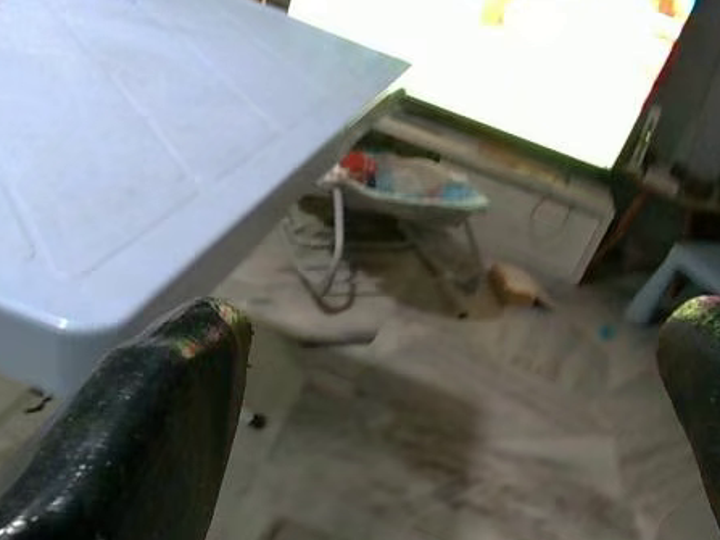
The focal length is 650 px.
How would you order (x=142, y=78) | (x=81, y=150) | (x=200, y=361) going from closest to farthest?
(x=200, y=361) → (x=81, y=150) → (x=142, y=78)

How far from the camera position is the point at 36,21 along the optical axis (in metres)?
0.64

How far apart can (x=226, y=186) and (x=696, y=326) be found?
398 millimetres

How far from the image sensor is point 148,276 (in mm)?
346

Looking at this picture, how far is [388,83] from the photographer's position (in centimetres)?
82.2

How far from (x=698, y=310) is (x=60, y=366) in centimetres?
28.3

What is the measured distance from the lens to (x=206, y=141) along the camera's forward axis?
0.51 meters

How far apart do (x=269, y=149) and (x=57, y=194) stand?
17.8 cm

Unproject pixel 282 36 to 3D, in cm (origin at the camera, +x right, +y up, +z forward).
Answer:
(-10.1, 30.6, 87.6)

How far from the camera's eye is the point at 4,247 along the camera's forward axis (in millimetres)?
339

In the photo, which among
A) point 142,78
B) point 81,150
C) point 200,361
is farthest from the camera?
point 142,78

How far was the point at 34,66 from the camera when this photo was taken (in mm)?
547

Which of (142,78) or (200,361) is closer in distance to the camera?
(200,361)

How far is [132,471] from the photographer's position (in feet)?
0.21

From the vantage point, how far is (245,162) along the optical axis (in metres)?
0.50

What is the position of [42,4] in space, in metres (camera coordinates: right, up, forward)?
(-0.324, 0.271, 0.696)

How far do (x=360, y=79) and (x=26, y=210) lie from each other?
504 mm

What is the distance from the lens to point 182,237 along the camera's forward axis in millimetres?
387

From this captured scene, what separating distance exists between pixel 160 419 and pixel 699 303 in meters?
0.07

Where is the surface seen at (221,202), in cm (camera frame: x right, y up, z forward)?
(-9.0, 4.4, 43.4)

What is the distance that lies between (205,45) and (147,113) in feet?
0.79
